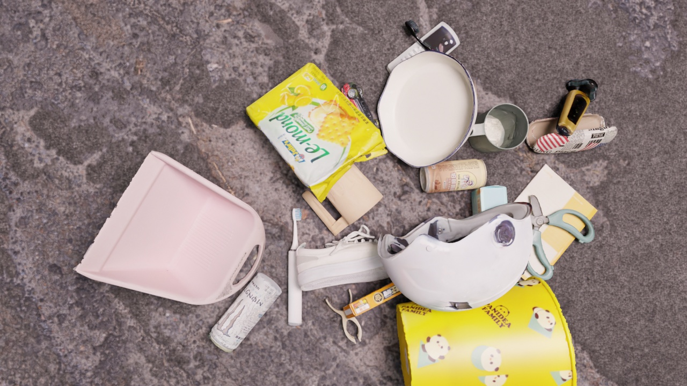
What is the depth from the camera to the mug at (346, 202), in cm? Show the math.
Edges: (318, 216), (366, 177)
Physical size across the line of sight ≈ 11.7 cm
Size in pixels = √((366 − 318)² + (216 − 177)²) = 62 px
Focal length ≈ 490 px
Distance from the camera = focal length × physical size ÷ size in pixels = 490 × 11.7 ÷ 62 = 92.5 cm
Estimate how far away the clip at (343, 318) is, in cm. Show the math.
Edges: (326, 297), (360, 341)
Physical size across the line of sight ≈ 10.7 cm
Size in pixels = √((360 − 326)² + (341 − 297)²) = 56 px
Distance from the camera = focal length × physical size ÷ size in pixels = 490 × 10.7 ÷ 56 = 93.6 cm
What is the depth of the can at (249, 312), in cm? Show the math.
Edges: (272, 279), (217, 346)
Physical size across the line of sight ≈ 16.1 cm
Size in pixels = √((272 − 217)² + (346 − 279)²) = 87 px
Distance from the camera = focal length × physical size ÷ size in pixels = 490 × 16.1 ÷ 87 = 90.7 cm
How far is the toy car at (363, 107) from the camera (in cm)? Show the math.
Edges: (341, 88), (379, 127)
Physical size across the line of sight ≈ 10.4 cm
Size in pixels = √((379 − 341)² + (127 − 88)²) = 54 px
Distance from the camera = focal length × physical size ÷ size in pixels = 490 × 10.4 ÷ 54 = 94.4 cm
